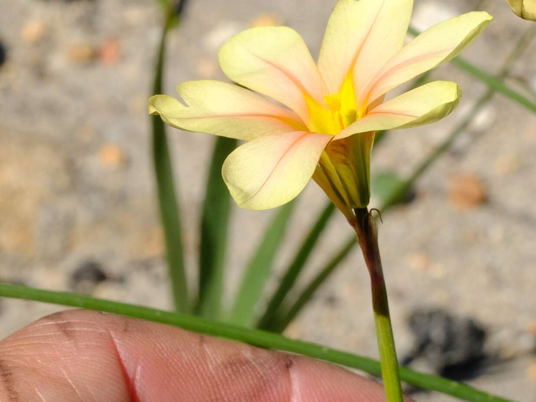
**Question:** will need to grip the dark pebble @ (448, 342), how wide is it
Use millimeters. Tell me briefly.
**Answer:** The breadth of the dark pebble @ (448, 342) is about 14 mm.

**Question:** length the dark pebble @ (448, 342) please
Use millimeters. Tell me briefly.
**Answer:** At full length, the dark pebble @ (448, 342) measures close to 21 mm.

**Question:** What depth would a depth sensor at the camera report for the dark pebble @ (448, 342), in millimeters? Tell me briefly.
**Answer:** The dark pebble @ (448, 342) is at a depth of 313 mm.

